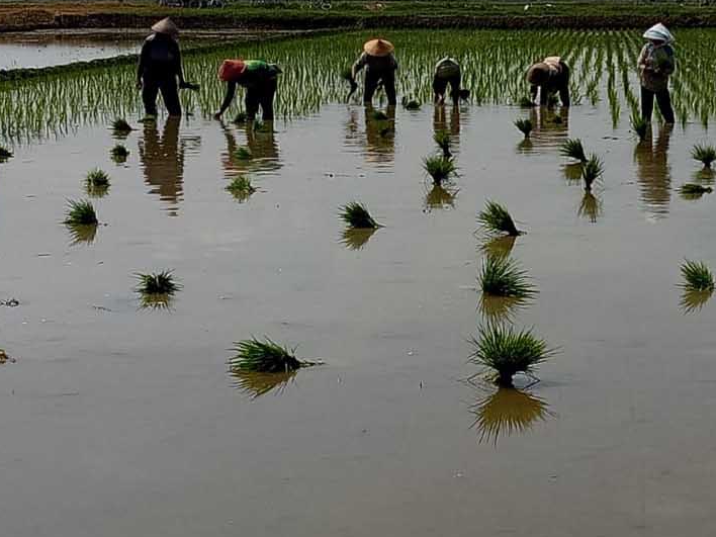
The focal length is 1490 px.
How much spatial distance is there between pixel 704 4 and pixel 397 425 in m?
52.9

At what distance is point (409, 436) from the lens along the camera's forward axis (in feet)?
15.4

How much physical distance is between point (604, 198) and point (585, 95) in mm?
8584

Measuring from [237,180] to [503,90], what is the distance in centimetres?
834

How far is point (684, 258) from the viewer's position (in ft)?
24.2

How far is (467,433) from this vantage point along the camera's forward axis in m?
4.70

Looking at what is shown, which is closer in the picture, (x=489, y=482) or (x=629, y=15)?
(x=489, y=482)

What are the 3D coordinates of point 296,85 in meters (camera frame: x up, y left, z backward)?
(2.24, 0.74, -18.52)

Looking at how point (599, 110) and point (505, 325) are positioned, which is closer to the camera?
point (505, 325)

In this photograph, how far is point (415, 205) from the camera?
921 cm

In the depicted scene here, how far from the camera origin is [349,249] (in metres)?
7.81

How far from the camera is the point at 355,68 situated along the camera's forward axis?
14895 millimetres

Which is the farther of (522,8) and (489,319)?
(522,8)

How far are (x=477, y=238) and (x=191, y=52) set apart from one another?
18.2 m

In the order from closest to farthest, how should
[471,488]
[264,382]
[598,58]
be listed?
[471,488] → [264,382] → [598,58]

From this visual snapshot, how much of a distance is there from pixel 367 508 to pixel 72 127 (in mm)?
10666

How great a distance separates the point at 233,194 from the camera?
978cm

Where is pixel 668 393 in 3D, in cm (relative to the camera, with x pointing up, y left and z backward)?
(-43, -106, -501)

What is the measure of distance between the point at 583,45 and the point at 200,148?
1808cm

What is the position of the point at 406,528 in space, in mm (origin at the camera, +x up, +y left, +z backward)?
(-690, -127, -3952)

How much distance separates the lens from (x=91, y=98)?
17.0 m

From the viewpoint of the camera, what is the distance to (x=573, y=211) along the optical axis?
8873 millimetres

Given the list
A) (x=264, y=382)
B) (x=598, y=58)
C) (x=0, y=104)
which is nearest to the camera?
(x=264, y=382)
